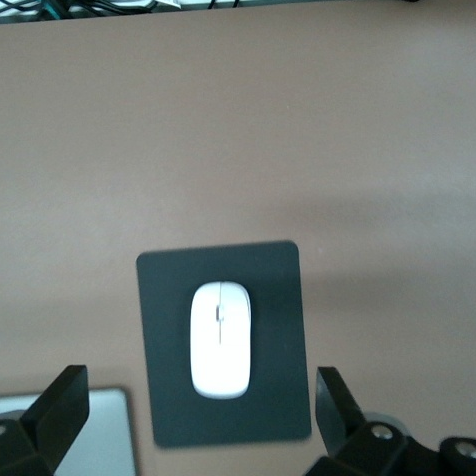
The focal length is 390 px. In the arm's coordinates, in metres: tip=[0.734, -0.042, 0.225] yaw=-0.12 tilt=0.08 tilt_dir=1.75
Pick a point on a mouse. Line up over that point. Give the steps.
Mouse: at (221, 311)
Going straight down, the gripper lands at: (220, 304)
Gap right in the picture ≈ 0.001 m
Gap up in the picture ≈ -0.006 m
Picture right, in the arm's axes = (cos(yaw), sin(yaw)) = (cos(-0.12), sin(-0.12)) = (0.993, -0.120)
Picture up, in the arm's axes = (-sin(yaw), cos(yaw)) = (0.120, 0.993)
Move = gap right · picture right + gap up · picture up = 0.001 · (0.993, -0.120) + (-0.006) · (0.120, 0.993) = (0.000, -0.006) m
Target = tip + move = (0.734, -0.042) + (0.000, -0.006) = (0.734, -0.048) m
Distance to move = √(0.000² + (-0.006)²) = 0.006 m
Lined up to begin with (within 0.02 m)? 0.006 < 0.02, so yes
